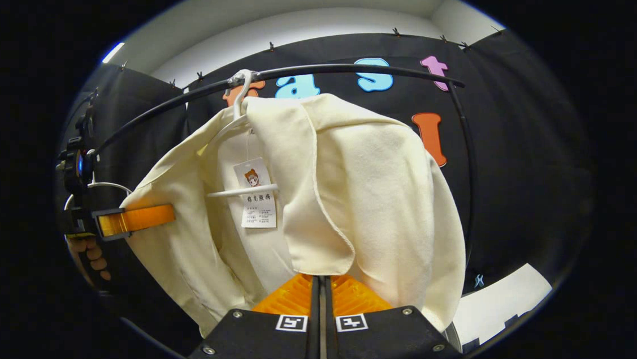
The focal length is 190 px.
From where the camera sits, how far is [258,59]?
2.885ft

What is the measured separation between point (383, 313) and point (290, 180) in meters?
0.12

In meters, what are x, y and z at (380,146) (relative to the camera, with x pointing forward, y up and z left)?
(0.130, 0.028, -0.047)

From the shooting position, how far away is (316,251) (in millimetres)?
124

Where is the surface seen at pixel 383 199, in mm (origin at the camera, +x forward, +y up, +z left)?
(126, -17, -48)

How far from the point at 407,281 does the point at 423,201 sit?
2.75 inches

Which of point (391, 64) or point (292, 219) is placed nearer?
point (292, 219)

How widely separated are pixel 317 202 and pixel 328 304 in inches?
2.95

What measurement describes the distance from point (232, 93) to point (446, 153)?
50.87 inches

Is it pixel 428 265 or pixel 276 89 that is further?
pixel 276 89

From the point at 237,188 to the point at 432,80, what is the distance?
0.42m

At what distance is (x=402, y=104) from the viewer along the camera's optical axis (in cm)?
76.7

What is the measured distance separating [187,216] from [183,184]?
5.2cm

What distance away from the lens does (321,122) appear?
143 mm

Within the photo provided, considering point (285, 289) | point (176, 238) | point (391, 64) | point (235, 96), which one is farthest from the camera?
point (235, 96)

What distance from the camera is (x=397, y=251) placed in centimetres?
11.4

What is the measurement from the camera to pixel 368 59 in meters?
0.76

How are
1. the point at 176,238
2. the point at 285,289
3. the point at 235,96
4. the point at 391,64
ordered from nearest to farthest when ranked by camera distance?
1. the point at 285,289
2. the point at 176,238
3. the point at 391,64
4. the point at 235,96

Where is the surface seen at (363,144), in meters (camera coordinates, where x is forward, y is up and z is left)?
(0.131, 0.031, -0.034)

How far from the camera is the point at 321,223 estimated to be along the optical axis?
0.12 metres

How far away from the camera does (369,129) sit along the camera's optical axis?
132 mm

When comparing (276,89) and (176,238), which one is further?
(276,89)

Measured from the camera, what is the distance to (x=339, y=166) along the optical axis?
14.2 cm
